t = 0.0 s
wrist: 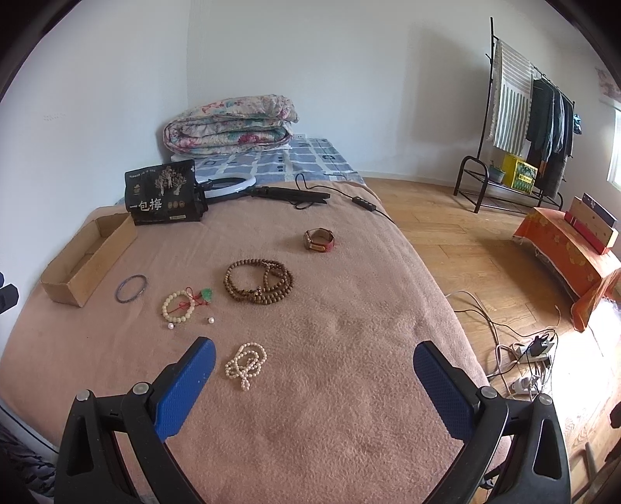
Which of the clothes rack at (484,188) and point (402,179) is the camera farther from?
Point (402,179).

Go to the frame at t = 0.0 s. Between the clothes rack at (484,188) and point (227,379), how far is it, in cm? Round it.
186cm.

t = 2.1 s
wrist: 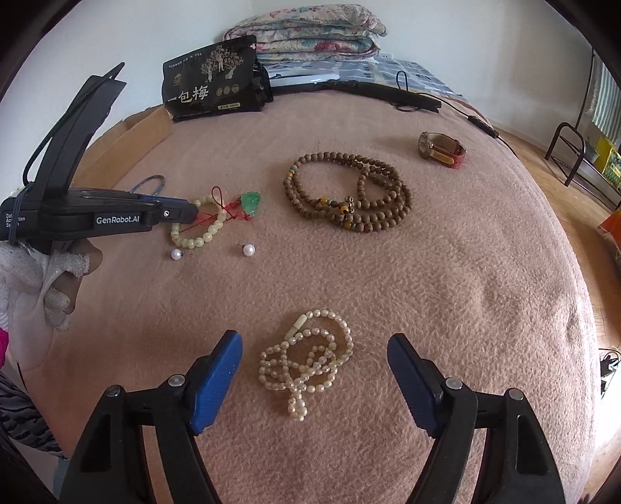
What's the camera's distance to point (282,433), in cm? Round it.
10cm.

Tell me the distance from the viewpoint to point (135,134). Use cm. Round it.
26cm.

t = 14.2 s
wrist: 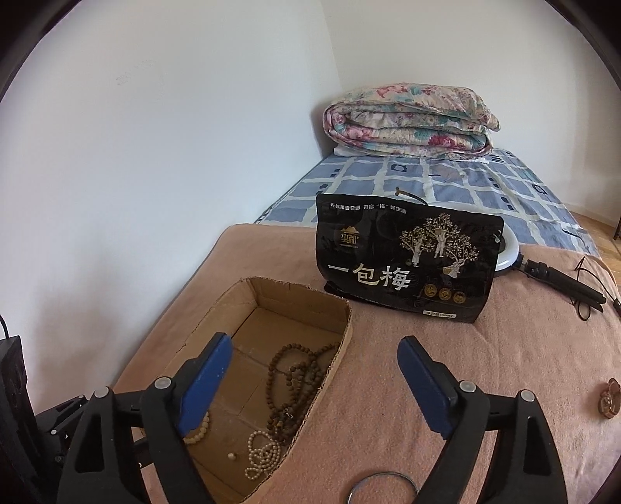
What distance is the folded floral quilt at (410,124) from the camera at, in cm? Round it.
76cm.

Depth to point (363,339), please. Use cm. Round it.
29cm.

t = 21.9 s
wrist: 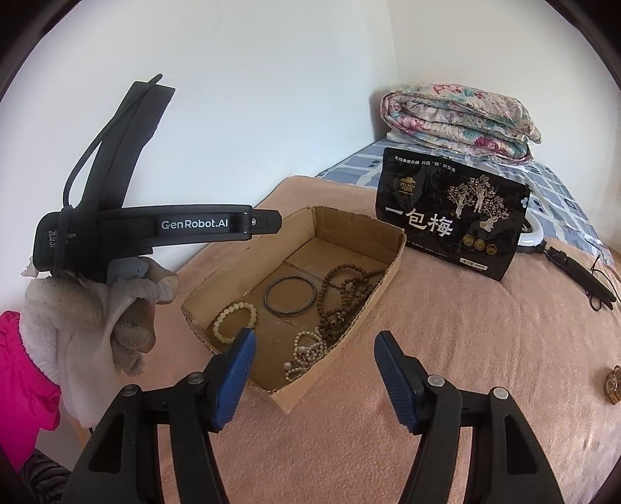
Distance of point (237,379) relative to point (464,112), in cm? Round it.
113cm.

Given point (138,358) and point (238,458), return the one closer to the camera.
Point (138,358).

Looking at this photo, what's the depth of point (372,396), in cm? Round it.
21cm.

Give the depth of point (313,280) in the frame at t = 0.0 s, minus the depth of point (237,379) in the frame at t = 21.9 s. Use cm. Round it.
29cm.

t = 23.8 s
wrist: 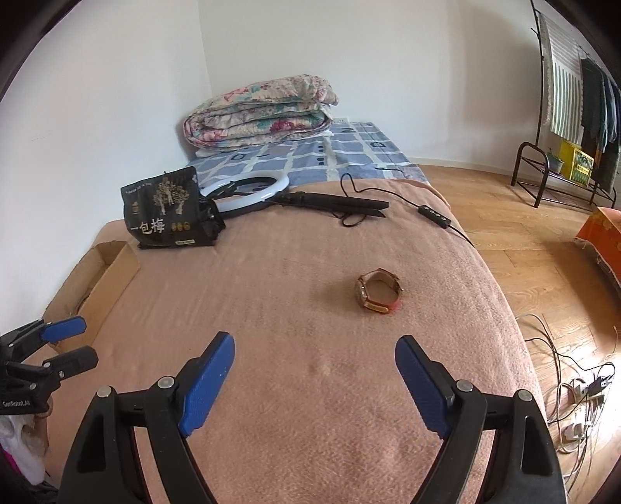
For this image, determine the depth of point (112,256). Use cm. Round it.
40cm.

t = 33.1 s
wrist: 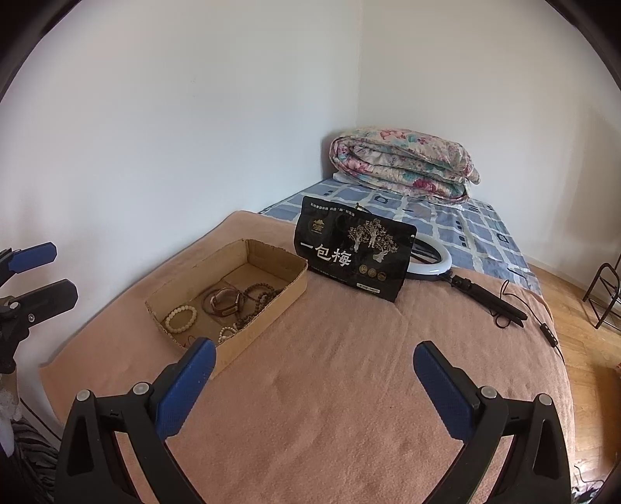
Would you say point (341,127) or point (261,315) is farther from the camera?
Point (341,127).

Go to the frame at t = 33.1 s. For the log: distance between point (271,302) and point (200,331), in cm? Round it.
13cm.

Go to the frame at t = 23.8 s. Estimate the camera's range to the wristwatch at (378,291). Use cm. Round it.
30cm.

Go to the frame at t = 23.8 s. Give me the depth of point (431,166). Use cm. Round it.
146cm.

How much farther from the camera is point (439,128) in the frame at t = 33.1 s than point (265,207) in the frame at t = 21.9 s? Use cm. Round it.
64cm.

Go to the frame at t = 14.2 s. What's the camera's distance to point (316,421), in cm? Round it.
22cm.

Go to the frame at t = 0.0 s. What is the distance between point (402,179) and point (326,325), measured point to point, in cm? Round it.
189cm.

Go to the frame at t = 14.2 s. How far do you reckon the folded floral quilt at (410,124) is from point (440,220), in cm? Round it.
79cm.

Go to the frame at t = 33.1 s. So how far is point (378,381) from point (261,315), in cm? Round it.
19cm.

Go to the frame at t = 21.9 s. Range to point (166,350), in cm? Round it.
28cm.

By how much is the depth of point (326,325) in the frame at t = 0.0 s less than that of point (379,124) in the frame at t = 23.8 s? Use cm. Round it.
101cm.

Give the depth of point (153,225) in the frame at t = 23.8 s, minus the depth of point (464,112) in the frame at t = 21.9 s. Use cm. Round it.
-27cm.

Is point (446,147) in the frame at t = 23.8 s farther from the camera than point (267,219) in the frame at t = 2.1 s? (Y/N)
Y.

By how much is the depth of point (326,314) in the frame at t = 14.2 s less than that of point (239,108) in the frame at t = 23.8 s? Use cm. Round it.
58cm.

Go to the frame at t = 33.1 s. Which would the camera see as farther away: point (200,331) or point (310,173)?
Point (310,173).

